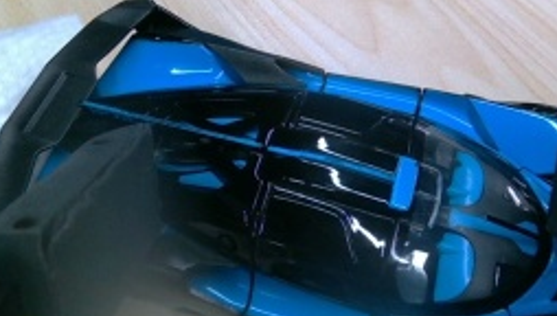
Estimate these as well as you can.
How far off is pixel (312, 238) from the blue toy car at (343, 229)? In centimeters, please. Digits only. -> 0.6
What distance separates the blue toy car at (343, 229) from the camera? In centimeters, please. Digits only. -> 9.3
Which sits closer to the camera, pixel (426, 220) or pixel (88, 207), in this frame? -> pixel (88, 207)
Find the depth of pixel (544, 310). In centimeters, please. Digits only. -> 9.1
